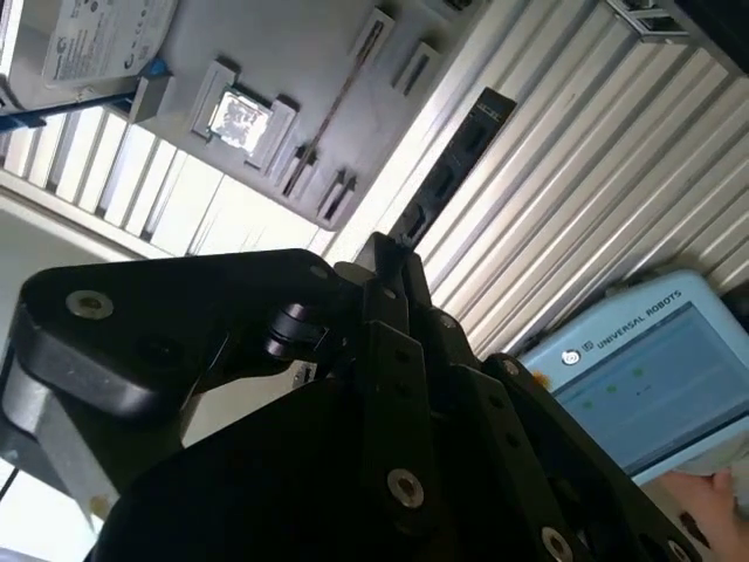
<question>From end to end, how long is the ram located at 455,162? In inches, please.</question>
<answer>Roughly 2.1 inches.</answer>
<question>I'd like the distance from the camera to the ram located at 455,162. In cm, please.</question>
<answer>Roughly 14.0 centimetres.</answer>
